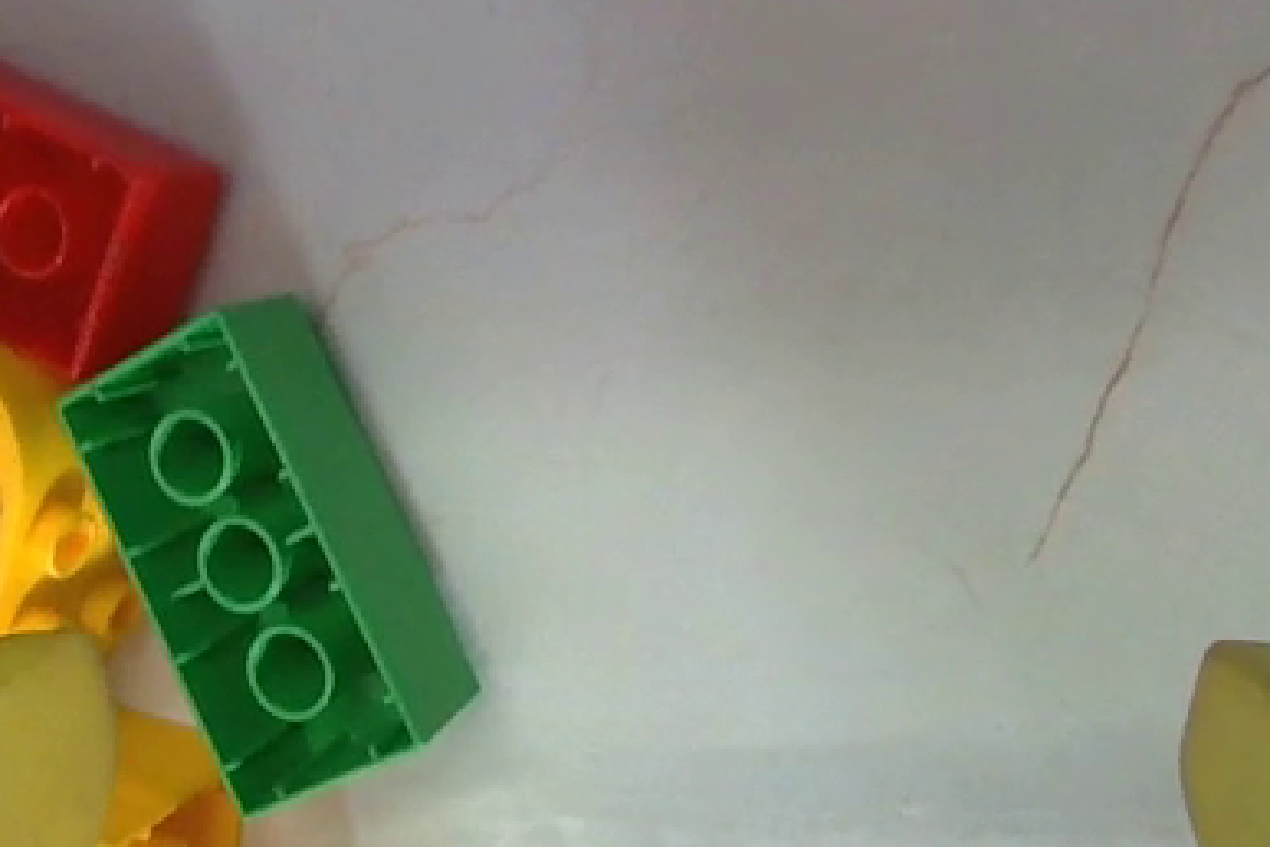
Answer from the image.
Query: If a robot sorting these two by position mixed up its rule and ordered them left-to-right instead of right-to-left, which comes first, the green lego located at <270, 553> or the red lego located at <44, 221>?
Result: the red lego
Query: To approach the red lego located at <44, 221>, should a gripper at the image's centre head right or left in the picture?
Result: left
